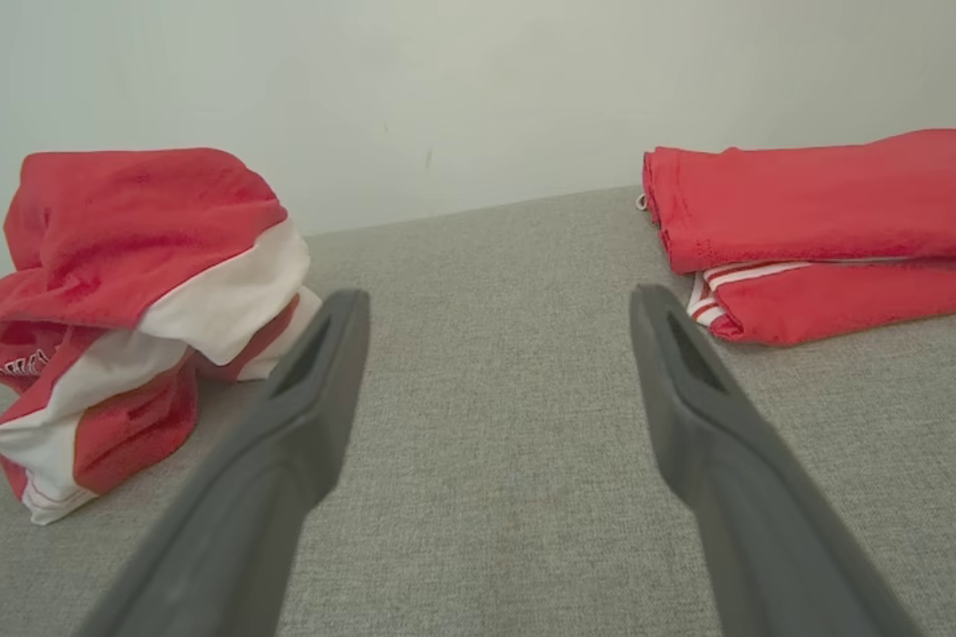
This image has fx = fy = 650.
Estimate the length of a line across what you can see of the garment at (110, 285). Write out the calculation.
Real size ≈ 12.9 cm
Edges: (33, 155), (193, 424)
Size in the image = √((193 − 33)² + (424 − 155)²) = 313 px
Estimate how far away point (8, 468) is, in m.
0.271
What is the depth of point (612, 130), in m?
0.613
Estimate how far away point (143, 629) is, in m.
0.057
